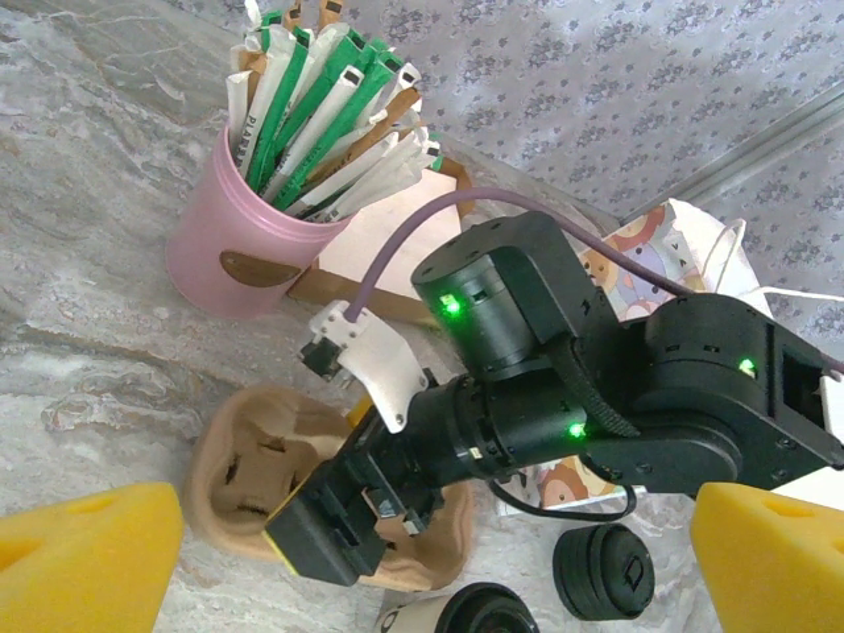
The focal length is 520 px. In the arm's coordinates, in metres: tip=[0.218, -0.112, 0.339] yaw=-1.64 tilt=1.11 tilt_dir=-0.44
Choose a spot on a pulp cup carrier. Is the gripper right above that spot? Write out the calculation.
Pulp cup carrier: at (226, 495)
Going straight down, the gripper lands at: (131, 588)
Gap right in the image ≈ 0.036 m
Gap up in the image ≈ 0.055 m
Image right, in the arm's axes = (cos(yaw), sin(yaw)) = (cos(-1.64), sin(-1.64)) = (-0.069, -0.998)
Image up, in the arm's axes = (-sin(yaw), cos(yaw)) = (0.998, -0.069)
Move = gap right · image right + gap up · image up = 0.036 · (-0.069, -0.998) + 0.055 · (0.998, -0.069) = (0.052, -0.040) m
Target = tip + move = (0.218, -0.112) + (0.052, -0.040) = (0.270, -0.152) m
Length of the move = √(0.052² + (-0.040)²) = 0.066 m
Lined up (within 0.02 m)? 0.066 ≥ 0.02, so no
